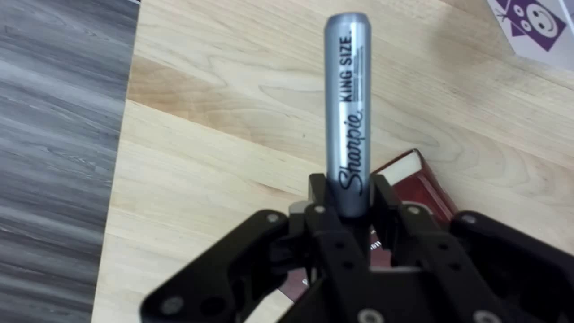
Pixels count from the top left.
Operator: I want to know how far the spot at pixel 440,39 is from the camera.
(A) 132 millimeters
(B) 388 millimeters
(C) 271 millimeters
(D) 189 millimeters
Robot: (C) 271 millimeters
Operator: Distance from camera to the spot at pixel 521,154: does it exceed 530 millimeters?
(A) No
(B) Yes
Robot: (A) No
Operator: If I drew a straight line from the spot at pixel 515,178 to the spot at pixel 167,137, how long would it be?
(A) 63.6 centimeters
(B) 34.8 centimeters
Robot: (B) 34.8 centimeters
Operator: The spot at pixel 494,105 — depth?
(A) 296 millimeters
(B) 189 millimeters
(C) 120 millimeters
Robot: (A) 296 millimeters
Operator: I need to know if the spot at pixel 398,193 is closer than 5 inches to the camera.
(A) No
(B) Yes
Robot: (A) No
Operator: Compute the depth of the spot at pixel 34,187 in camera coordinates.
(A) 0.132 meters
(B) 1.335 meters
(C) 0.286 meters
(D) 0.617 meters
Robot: (B) 1.335 meters
